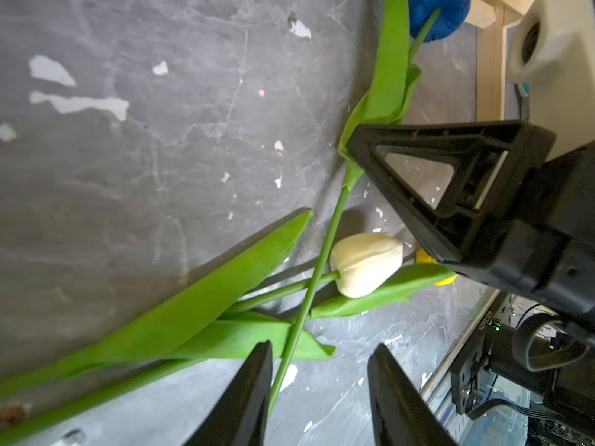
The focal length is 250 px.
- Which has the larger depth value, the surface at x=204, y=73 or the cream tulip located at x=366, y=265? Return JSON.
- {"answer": "cream tulip located at x=366, y=265"}
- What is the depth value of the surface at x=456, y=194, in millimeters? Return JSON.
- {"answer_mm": 102}
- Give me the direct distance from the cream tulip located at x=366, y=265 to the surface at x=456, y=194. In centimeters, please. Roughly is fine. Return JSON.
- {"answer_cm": 6}
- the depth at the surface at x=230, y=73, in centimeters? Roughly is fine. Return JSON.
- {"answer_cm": 11}
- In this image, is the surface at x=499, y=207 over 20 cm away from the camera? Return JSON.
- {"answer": false}
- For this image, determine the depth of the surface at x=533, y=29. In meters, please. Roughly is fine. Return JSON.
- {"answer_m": 0.10}
